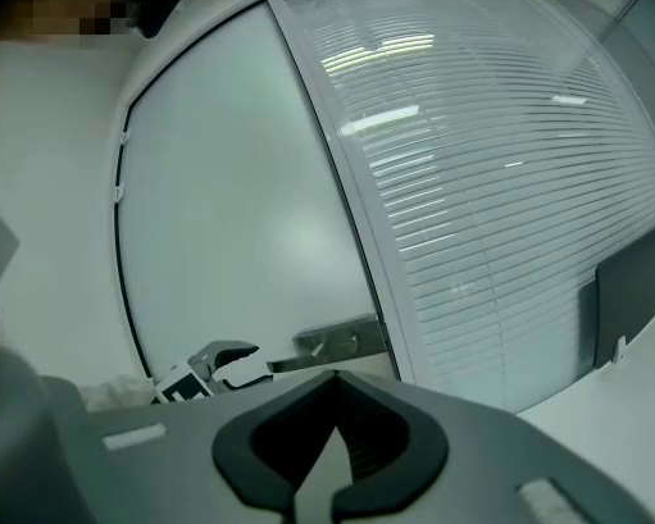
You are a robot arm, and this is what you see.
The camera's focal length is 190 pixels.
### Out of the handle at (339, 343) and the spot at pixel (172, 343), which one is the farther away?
The spot at pixel (172, 343)

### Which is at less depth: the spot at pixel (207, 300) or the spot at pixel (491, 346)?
The spot at pixel (491, 346)

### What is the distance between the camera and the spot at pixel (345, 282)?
Around 34.1 cm

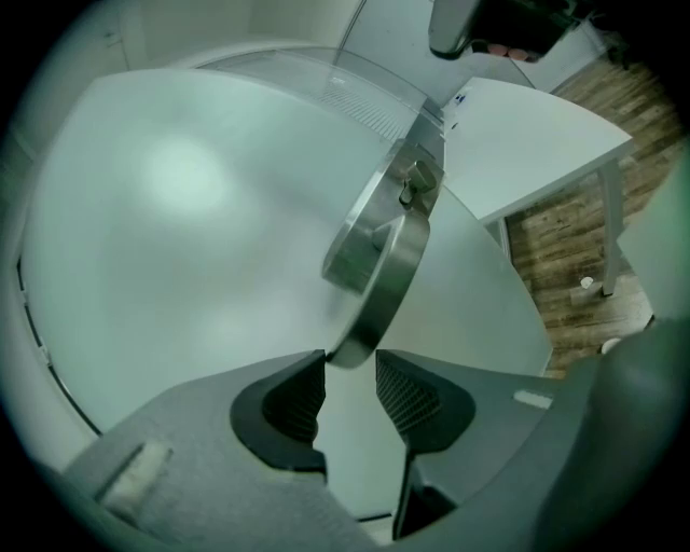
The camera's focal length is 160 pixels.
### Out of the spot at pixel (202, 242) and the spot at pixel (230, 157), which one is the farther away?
The spot at pixel (230, 157)

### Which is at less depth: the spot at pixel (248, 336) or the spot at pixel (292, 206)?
The spot at pixel (248, 336)

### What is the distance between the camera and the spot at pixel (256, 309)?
Around 27.1 cm

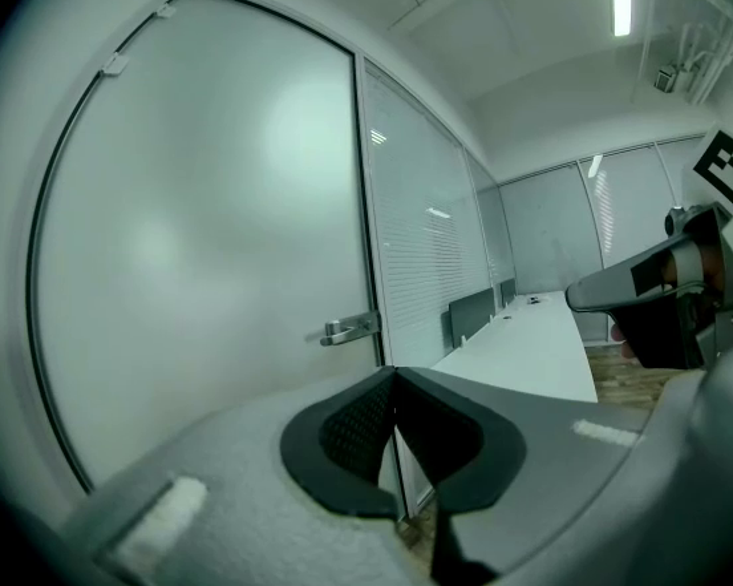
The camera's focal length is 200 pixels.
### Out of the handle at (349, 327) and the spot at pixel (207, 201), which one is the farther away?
The handle at (349, 327)

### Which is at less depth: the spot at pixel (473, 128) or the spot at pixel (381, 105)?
The spot at pixel (381, 105)

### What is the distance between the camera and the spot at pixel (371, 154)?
Around 65.0 cm

